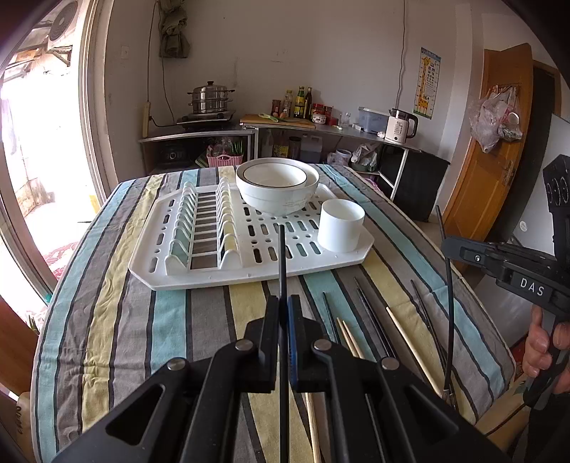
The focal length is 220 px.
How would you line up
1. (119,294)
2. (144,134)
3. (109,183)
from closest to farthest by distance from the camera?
(119,294) < (109,183) < (144,134)

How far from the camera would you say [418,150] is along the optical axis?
3.905ft

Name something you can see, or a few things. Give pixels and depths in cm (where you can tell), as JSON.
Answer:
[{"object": "white drying rack", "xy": [200, 274], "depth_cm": 27.8}, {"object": "white cylindrical cup", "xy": [340, 225], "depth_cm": 30.5}, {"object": "black chopstick", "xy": [282, 260]}]

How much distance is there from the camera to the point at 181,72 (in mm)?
1132

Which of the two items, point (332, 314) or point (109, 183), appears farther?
point (109, 183)

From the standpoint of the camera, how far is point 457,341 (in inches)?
8.76

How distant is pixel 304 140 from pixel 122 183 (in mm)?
1297

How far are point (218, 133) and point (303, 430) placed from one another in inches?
50.56

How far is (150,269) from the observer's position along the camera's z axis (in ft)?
0.897

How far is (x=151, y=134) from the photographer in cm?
110.4

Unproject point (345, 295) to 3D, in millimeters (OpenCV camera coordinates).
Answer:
(88, 69, 286)

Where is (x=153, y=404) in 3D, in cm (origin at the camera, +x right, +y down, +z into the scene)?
(-4.1, 5.1, 4.7)

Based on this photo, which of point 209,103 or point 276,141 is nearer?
point 209,103

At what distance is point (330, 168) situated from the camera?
65.6 centimetres

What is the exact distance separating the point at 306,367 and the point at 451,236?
168 millimetres

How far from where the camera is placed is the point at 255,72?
4.040 feet

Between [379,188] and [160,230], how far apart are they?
1.687m

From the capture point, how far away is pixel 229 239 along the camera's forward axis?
0.305 m
